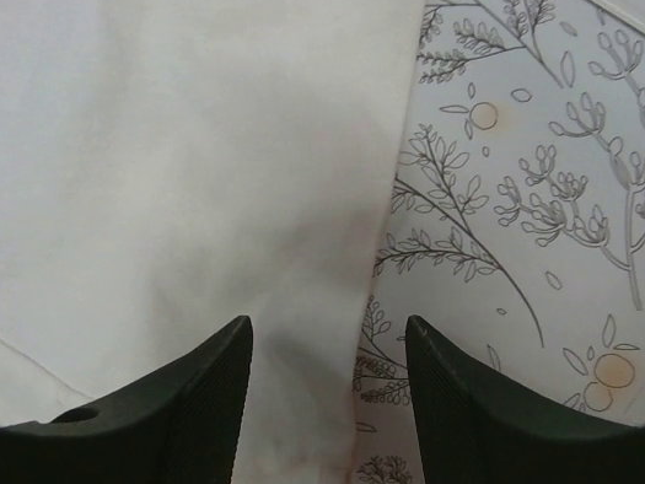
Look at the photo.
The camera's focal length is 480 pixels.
Query: For this image, determine the depth of the spot at pixel 291,451. No need to be exact.
Result: 16 cm.
Query: Tell me the distance between the camera and the spot at pixel 39,39. No need to be exact.
Result: 18 cm.
Query: Which is closer: the spot at pixel 133,230, the spot at pixel 487,394?
Result: The spot at pixel 487,394.
Query: What's the distance between the spot at pixel 487,394 and the spot at pixel 133,230? No need to be exact.
Result: 13 cm.
Query: I'd like the distance from the camera to the spot at pixel 152,191. No need to be exact.
Result: 17 cm.
Query: Are the camera and the spot at pixel 442,172 more than 8 cm apart? Reply YES or NO.
Result: YES.
Query: Work out how far the spot at pixel 442,3 is from the camera's viewpoint. No need to be exact.
Result: 16 cm.
